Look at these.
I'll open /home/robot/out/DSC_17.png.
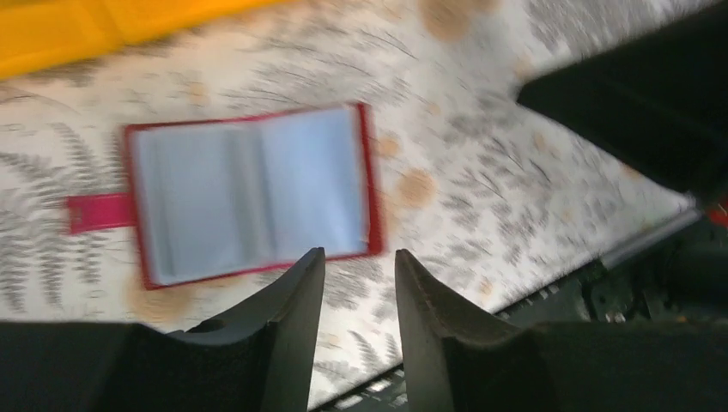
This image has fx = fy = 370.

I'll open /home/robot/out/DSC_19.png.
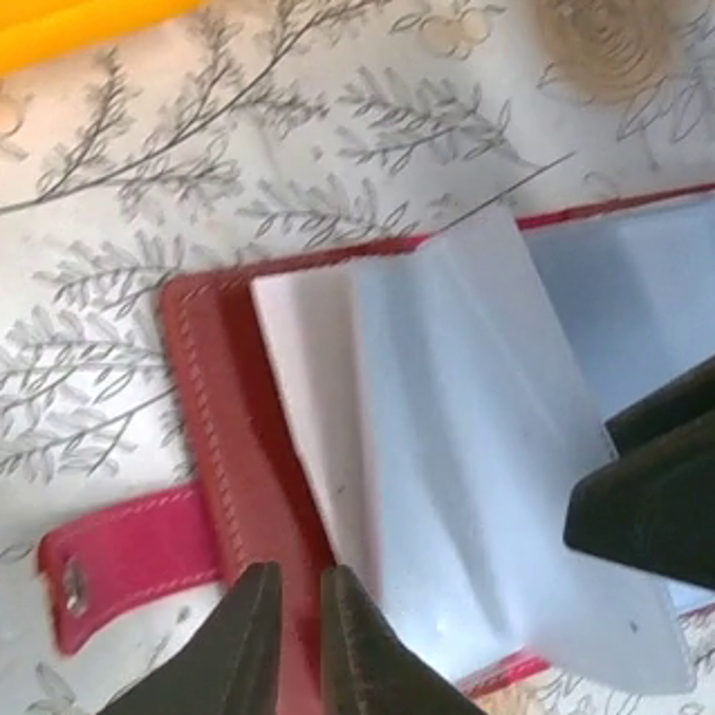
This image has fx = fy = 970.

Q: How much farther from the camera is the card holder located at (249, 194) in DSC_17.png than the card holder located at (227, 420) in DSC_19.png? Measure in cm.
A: 3.9
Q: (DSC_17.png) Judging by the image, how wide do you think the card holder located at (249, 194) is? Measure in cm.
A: 10.1
